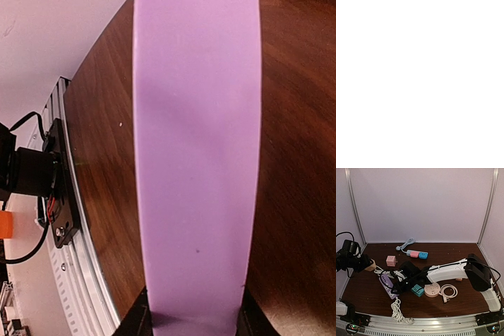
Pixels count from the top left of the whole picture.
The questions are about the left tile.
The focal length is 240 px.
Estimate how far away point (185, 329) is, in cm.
7.0
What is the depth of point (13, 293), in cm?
48.0
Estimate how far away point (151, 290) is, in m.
0.07
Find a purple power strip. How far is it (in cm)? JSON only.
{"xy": [196, 162], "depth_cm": 6.0}
